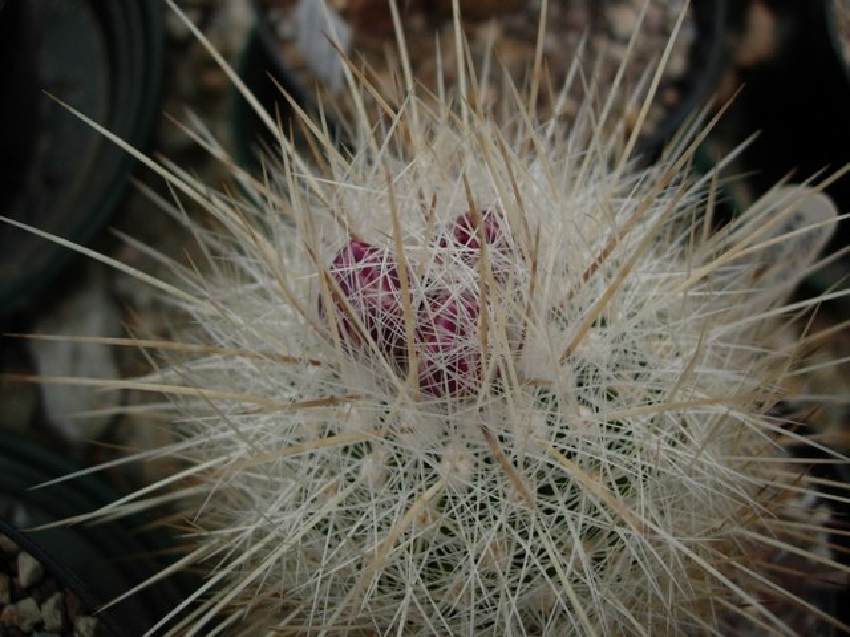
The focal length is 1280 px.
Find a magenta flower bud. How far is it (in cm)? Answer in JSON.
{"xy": [368, 296], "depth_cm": 14.5}
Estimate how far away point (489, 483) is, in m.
0.147
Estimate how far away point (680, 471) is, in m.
0.145
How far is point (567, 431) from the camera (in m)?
0.145
